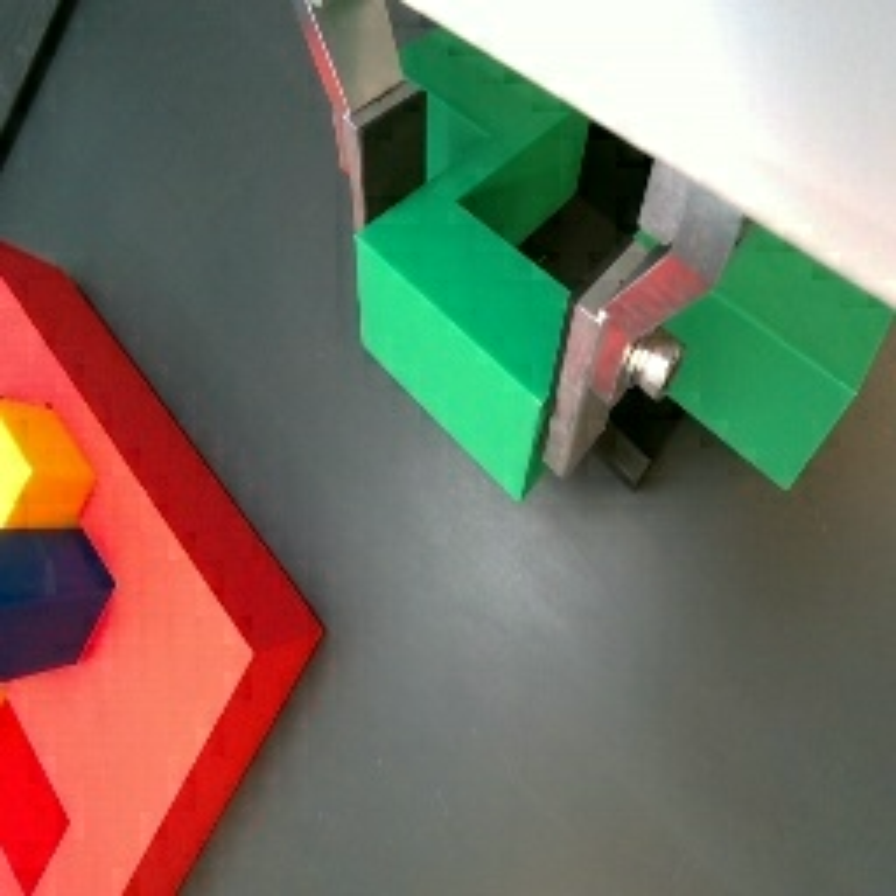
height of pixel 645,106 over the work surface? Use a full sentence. Measured up from the work surface, pixel 645,106 is at 154 mm.
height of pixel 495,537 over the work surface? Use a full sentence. Pixel 495,537 is 0 mm above the work surface.
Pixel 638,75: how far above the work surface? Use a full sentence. Pixel 638,75 is 156 mm above the work surface.
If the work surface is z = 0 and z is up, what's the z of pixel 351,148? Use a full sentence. Relative to the work surface, the height of pixel 351,148 is 96 mm.
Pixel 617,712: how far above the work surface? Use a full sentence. Pixel 617,712 is 0 mm above the work surface.
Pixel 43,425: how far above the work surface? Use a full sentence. Measured up from the work surface, pixel 43,425 is at 64 mm.
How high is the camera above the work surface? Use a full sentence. The camera is 224 mm above the work surface.
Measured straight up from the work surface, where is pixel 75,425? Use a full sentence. Relative to the work surface, the height of pixel 75,425 is 54 mm.
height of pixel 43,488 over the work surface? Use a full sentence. Measured up from the work surface, pixel 43,488 is at 74 mm.
